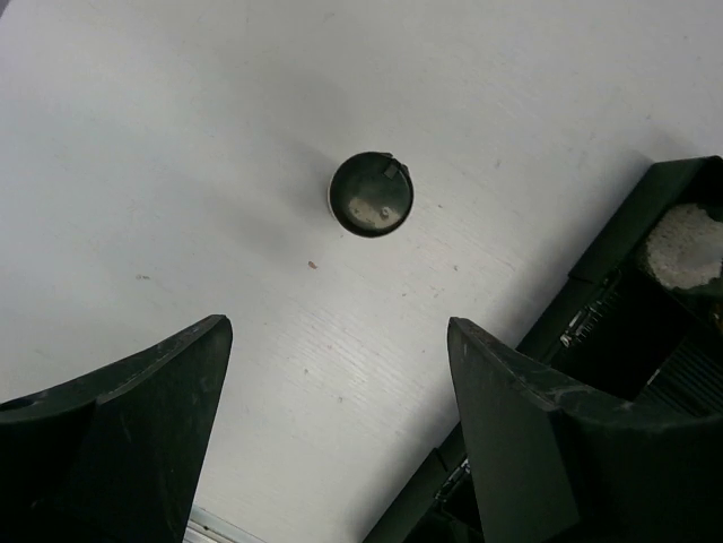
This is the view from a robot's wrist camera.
How far from the camera would you say point <284, 483> is?
A: 506 mm B: 159 mm C: 234 mm D: 344 mm
D: 344 mm
From this vantage point, how far off is point <331, 55>?
A: 528 mm B: 94 mm C: 168 mm D: 298 mm
D: 298 mm
point <478, 289> further than 610 mm from cam
A: Yes B: No
B: No
Tell me how far into the scene point <249, 377> sits, measured from the camera.
A: 218 mm B: 145 mm C: 328 mm D: 96 mm
C: 328 mm
How far away does point <142, 98> sit from the point where this was shot?
A: 548 mm B: 291 mm C: 155 mm D: 82 mm
B: 291 mm
